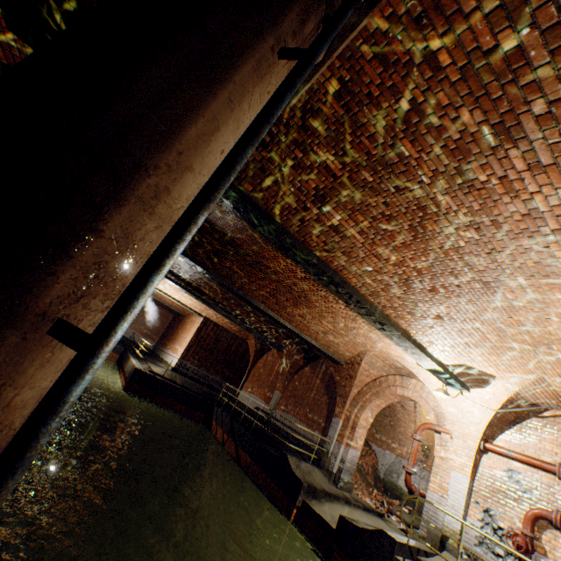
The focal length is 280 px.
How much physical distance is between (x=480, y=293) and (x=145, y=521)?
15546 mm

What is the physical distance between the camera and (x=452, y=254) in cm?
439

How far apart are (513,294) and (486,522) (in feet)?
21.8

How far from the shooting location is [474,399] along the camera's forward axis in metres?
8.02

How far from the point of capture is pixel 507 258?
396 cm

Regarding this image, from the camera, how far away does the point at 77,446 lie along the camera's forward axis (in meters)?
13.8

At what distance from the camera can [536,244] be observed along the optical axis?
11.6 feet

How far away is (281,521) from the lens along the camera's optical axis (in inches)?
332

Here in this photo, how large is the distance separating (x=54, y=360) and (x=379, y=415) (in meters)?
18.0

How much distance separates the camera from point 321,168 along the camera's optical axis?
13.2ft

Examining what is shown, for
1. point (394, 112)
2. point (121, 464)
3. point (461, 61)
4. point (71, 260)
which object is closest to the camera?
point (71, 260)

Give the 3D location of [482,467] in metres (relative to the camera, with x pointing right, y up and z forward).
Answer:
(5.61, -5.20, 7.79)

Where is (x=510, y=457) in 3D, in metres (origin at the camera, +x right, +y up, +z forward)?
(6.07, -4.66, 7.40)

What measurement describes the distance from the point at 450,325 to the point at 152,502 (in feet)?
50.8

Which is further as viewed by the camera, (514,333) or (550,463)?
(550,463)

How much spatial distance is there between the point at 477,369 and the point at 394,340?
222cm

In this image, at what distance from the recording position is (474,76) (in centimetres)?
238

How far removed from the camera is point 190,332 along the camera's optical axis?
19484mm

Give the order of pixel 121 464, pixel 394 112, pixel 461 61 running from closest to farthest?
pixel 461 61 < pixel 394 112 < pixel 121 464

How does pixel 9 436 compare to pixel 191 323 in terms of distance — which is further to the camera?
pixel 191 323

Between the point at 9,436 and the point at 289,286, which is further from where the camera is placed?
the point at 289,286

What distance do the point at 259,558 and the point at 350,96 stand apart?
1223cm

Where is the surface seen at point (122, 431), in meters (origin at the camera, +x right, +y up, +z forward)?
(-8.01, -7.66, 14.20)
